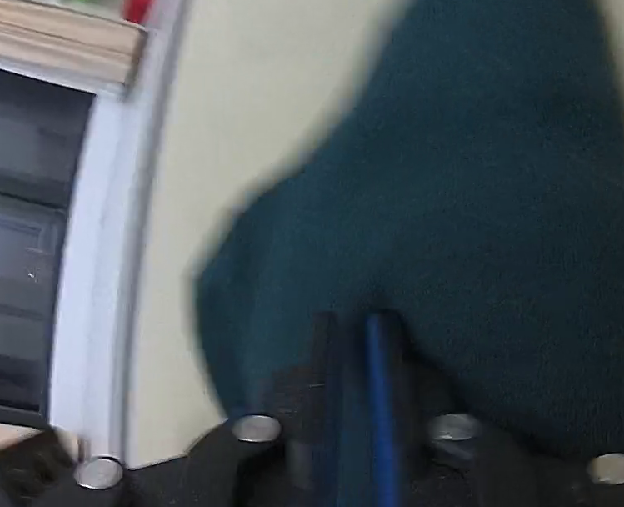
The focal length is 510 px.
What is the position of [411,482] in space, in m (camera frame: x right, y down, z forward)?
(0.014, 0.034, 0.071)

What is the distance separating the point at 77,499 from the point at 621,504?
0.077 metres

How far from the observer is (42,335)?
91.71 inches

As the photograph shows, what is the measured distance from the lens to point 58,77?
212.6 cm

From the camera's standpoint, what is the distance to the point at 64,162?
7.645 feet

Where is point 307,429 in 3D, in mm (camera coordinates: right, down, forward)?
(-1, 29, 82)

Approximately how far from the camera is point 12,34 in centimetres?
196.6

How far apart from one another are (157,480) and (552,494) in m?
0.059

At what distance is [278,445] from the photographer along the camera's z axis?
79 mm

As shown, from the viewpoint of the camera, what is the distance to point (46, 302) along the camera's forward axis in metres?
2.332

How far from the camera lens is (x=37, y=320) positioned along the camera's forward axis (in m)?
2.320

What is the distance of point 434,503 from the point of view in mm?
67

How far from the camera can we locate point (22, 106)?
223.4 cm

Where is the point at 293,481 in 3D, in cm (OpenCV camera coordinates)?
(-0.3, 3.5, 7.4)
